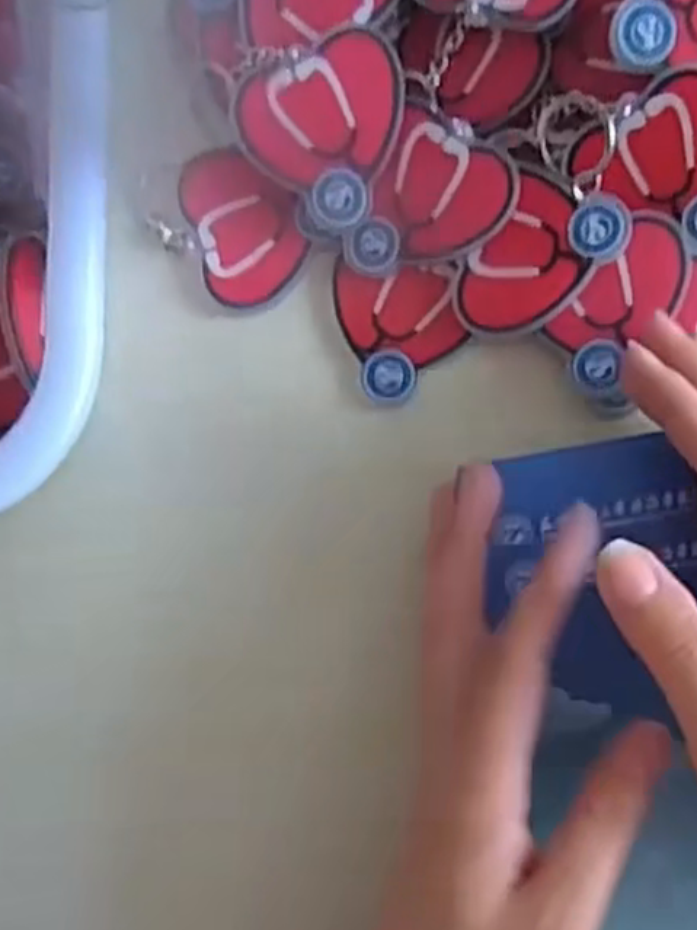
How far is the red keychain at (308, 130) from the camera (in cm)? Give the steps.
Opposite edges: (363, 30), (363, 209)
Real span: about 5.5 cm
Apparent span = 209 - 30 = 179 px
Focal length: about 1010 px
Depth = focal length * real span / apparent span = 1010 * 5.5 / 179 = 31.0 cm
